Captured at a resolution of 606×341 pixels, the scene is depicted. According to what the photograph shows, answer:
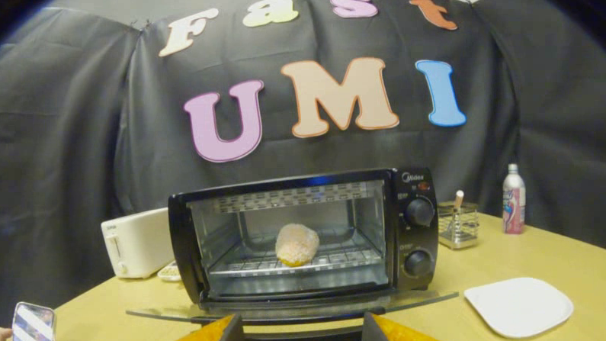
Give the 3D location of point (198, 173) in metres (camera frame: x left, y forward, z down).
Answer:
(0.374, 0.848, -0.001)

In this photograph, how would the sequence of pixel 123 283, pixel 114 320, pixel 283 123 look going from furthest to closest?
pixel 283 123
pixel 123 283
pixel 114 320

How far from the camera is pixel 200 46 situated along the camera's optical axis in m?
0.890

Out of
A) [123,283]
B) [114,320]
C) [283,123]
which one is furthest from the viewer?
[283,123]

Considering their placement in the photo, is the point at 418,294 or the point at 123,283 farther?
the point at 123,283

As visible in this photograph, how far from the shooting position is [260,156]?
823 millimetres

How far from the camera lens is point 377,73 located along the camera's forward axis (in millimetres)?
794

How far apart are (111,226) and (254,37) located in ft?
2.942

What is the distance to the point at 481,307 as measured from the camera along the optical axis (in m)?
0.208

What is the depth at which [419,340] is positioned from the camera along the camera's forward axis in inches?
3.24

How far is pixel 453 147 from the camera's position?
2.529ft

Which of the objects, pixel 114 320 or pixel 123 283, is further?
pixel 123 283

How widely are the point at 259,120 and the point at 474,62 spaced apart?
92.9 cm

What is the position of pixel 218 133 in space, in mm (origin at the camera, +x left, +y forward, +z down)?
(296, 850, -159)

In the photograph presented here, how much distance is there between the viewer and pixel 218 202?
0.309 m

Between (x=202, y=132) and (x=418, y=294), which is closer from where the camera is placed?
(x=418, y=294)

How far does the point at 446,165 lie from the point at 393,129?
0.235 metres

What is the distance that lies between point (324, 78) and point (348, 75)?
84 millimetres

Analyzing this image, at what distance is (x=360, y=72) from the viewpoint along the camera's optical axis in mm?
798

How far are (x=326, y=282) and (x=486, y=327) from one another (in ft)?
0.792

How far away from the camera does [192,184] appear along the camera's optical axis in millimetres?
849

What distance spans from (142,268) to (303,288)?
0.419 metres

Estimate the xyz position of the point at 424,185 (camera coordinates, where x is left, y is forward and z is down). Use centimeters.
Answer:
(-14.9, 28.3, 1.6)
